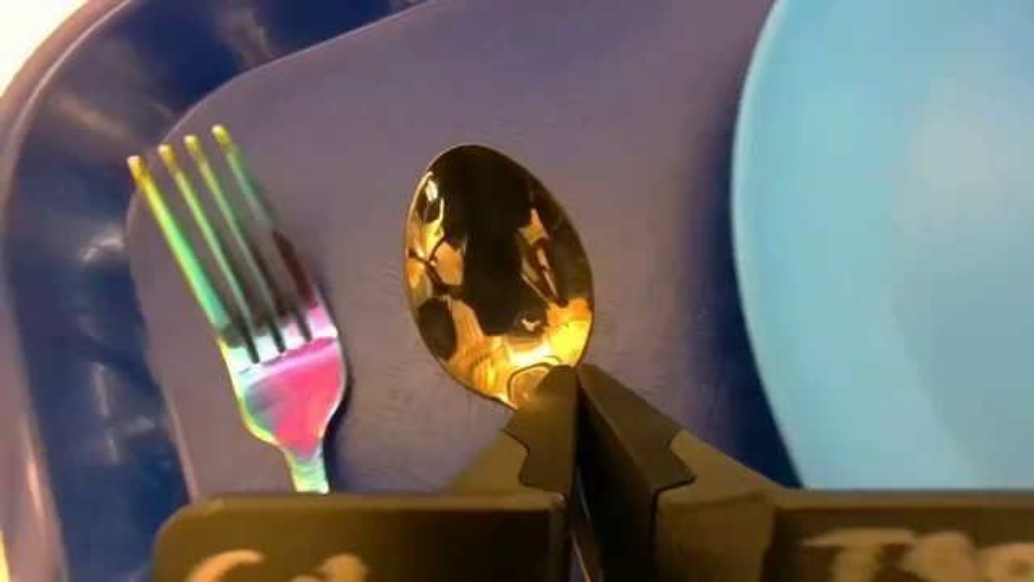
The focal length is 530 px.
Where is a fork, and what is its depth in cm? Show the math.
Location: (256, 293)
Endpoints: (213, 331), (315, 284)
Apparent size = √((315 − 213)² + (331 − 284)²) = 112 px
Physical size ≈ 2.4 cm
Distance = focal length × physical size / apparent size = 530 × 2.4 / 112 = 11.4 cm
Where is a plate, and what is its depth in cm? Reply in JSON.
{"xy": [884, 177], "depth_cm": 11.9}
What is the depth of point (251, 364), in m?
0.115
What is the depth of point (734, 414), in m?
0.116
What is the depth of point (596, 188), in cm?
13.3
